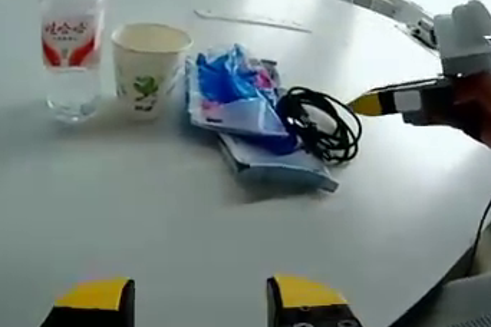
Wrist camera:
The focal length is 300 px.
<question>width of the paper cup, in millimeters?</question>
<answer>57 mm</answer>
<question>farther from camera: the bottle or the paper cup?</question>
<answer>The paper cup</answer>
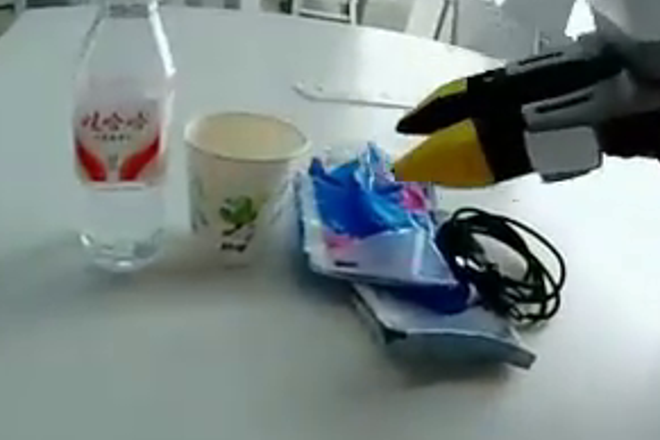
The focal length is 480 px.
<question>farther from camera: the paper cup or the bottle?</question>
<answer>The paper cup</answer>
